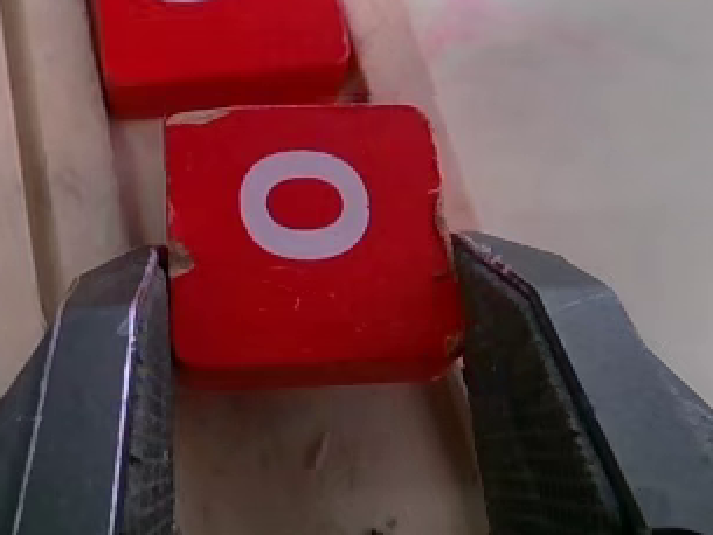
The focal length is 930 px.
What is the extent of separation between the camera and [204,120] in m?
0.099

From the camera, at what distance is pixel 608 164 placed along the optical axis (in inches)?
4.96

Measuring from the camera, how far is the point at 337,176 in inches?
3.89

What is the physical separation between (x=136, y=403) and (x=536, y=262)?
40 mm

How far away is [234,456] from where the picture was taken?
0.102 metres

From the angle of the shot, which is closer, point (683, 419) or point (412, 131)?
point (683, 419)

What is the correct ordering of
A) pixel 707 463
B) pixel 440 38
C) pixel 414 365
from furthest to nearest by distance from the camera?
1. pixel 440 38
2. pixel 414 365
3. pixel 707 463

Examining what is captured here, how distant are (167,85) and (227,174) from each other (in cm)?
2.0

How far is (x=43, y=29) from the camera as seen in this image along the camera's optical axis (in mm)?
115

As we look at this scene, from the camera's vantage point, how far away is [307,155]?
3.90 inches

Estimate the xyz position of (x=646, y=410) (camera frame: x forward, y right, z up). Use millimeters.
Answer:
(70, 20, -10)

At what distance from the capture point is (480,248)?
94 millimetres

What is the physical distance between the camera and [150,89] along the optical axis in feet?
0.361

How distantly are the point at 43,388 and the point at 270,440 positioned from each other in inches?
1.50

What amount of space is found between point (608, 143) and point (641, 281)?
0.064 feet

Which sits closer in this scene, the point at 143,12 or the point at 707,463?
the point at 707,463

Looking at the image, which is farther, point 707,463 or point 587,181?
point 587,181

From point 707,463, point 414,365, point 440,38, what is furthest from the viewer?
point 440,38

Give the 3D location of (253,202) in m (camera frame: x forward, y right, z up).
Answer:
(0.096, -0.011, 0.007)

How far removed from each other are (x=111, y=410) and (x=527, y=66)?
0.277 feet

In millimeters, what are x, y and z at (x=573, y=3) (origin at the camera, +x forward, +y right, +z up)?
(135, 31, 38)

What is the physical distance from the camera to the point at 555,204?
12.3cm

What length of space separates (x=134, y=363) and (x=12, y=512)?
1.7 centimetres
